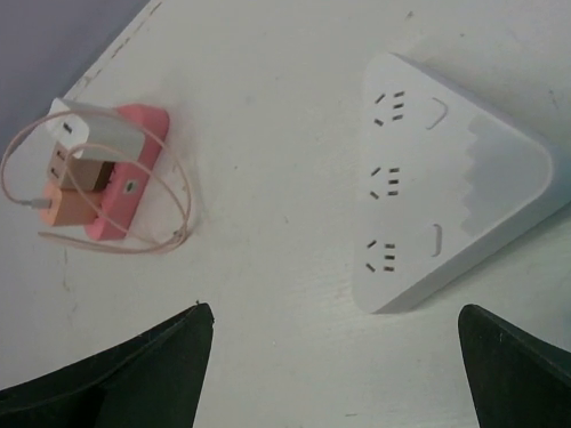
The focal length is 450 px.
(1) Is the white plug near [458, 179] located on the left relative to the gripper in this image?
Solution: No.
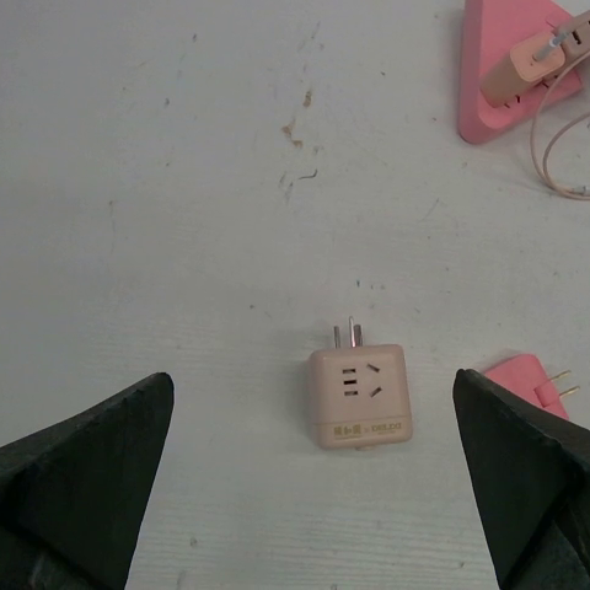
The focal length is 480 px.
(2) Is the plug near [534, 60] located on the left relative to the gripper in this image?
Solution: No.
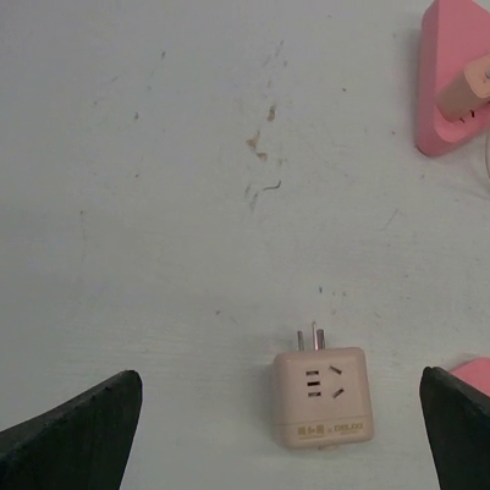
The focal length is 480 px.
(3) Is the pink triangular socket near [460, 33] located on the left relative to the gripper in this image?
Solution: No.
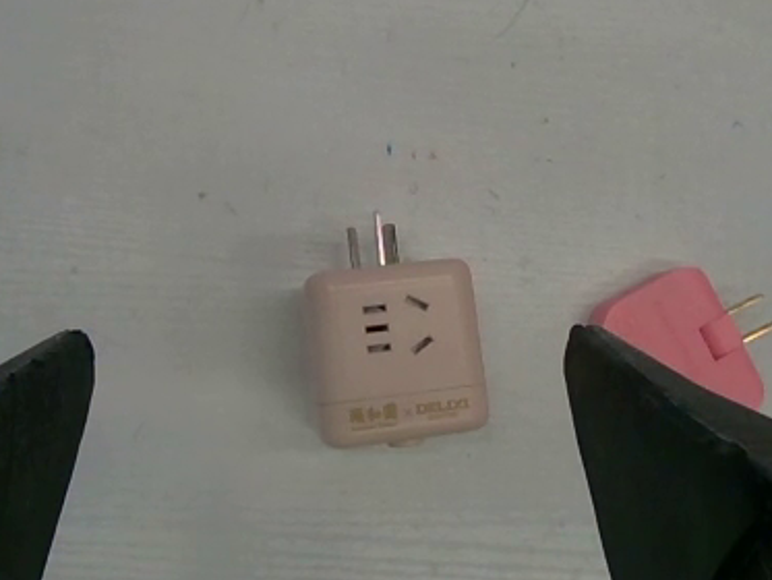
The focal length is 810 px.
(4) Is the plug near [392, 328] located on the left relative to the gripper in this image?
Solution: No.
